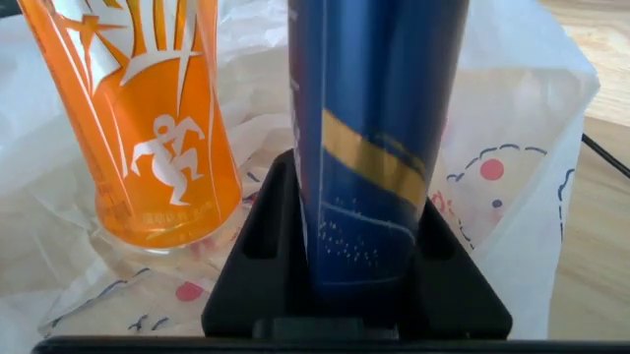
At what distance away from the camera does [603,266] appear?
0.146m

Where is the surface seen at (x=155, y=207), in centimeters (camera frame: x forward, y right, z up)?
(11.9, -5.9, -1.1)

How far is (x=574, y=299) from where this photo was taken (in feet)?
0.435

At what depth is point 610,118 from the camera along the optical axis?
0.261 metres

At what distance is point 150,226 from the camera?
0.122 meters

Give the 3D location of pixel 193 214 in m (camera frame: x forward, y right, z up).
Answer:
(0.128, -0.048, -0.015)

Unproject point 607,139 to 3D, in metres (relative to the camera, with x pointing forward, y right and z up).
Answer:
(0.234, 0.212, 0.029)

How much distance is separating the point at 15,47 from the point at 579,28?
0.534 m

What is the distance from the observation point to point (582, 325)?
12.4cm

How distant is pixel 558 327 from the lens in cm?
12.3

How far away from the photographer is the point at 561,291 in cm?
13.5

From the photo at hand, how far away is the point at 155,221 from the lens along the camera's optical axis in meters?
0.122

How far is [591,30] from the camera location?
0.292 metres
